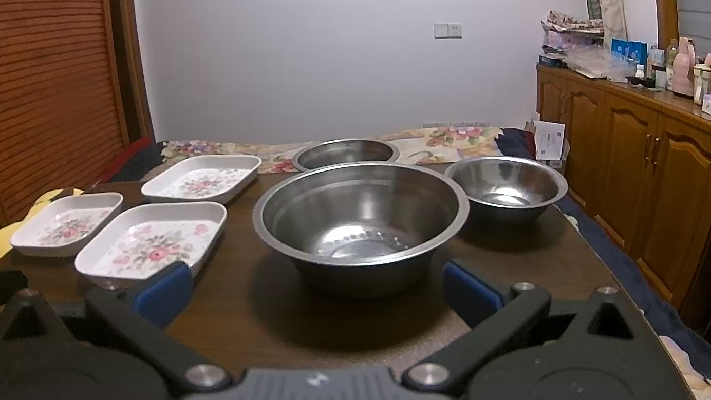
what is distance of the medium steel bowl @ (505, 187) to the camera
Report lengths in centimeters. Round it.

39 centimeters

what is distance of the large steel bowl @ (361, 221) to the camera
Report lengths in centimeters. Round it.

38 centimeters

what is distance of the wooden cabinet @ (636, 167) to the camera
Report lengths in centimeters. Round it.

113 centimeters

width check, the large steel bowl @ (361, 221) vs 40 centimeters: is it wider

no

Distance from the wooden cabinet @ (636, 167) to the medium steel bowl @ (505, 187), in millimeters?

1301 millimeters

